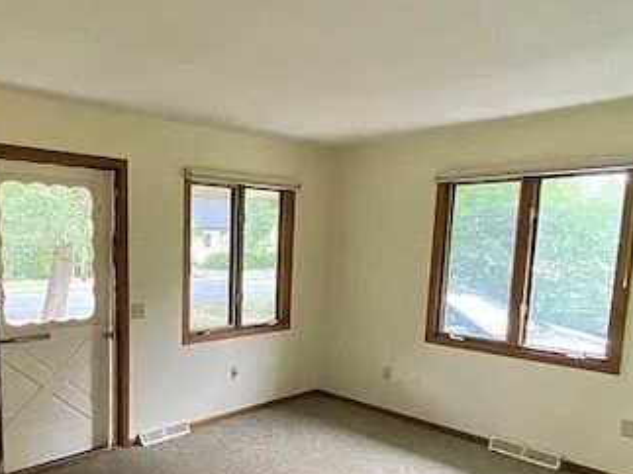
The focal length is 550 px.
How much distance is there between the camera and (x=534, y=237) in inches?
162

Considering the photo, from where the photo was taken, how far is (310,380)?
5.16 metres

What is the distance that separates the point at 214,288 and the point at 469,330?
195cm

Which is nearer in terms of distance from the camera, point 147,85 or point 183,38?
point 183,38

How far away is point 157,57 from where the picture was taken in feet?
8.04

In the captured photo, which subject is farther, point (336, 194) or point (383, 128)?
point (336, 194)

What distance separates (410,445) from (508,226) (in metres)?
1.69

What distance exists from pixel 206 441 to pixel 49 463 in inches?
44.1

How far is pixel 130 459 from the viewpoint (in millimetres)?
3343

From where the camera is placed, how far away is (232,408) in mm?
4345

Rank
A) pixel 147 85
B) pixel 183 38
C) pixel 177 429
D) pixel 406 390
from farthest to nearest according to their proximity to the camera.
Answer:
pixel 406 390 > pixel 177 429 > pixel 147 85 > pixel 183 38

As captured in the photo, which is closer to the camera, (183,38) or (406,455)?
(183,38)

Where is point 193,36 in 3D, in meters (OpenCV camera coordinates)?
(-0.50, -0.78, 2.23)

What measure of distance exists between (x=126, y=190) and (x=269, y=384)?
2177 millimetres

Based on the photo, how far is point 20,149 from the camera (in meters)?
2.93

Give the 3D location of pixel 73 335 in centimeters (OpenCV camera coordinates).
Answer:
(-157, 63, 327)

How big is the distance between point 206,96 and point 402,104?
1.14m

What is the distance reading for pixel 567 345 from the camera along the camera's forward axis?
4002 millimetres

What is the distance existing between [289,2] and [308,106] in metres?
1.50

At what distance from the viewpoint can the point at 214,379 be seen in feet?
13.7

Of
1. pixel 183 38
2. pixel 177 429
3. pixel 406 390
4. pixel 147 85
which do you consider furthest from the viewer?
pixel 406 390

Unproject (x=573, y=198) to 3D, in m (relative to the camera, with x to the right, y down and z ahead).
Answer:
(1.56, -0.20, 4.02)

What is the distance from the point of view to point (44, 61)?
7.97 feet
